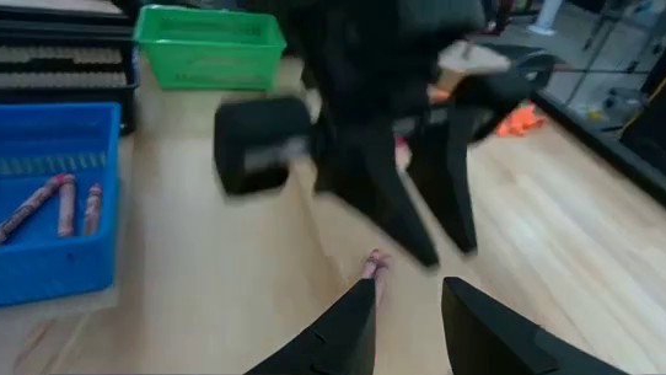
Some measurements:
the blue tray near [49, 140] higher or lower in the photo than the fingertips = higher
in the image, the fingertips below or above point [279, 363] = above
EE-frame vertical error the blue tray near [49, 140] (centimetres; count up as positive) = 0.9
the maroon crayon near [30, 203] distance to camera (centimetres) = 28.0
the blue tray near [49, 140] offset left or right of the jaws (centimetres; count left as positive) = 26.0
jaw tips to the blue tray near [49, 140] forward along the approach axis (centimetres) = 20.7
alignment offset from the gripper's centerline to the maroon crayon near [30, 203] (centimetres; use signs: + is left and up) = [25.7, -2.9]
